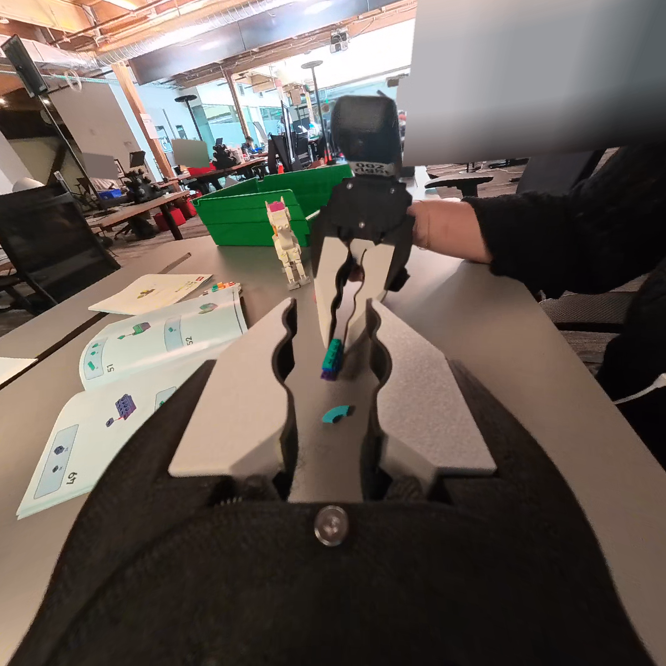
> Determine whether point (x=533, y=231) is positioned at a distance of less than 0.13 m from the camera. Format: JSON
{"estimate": false}
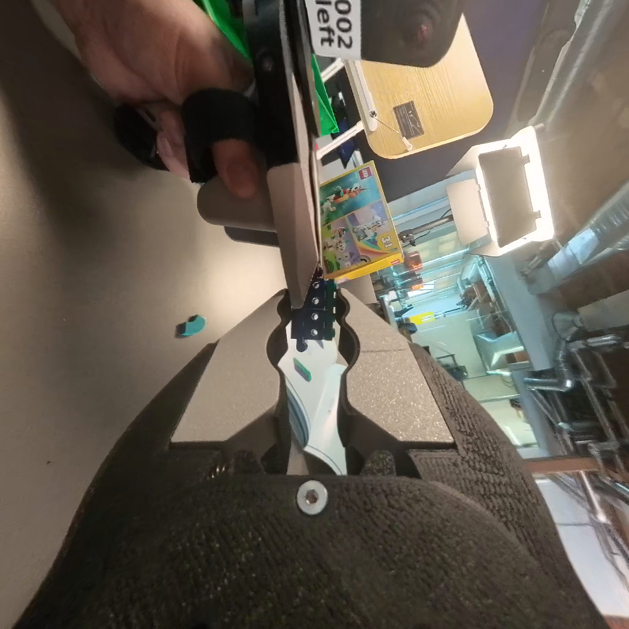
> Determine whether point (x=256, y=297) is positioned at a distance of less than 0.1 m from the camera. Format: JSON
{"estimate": false}
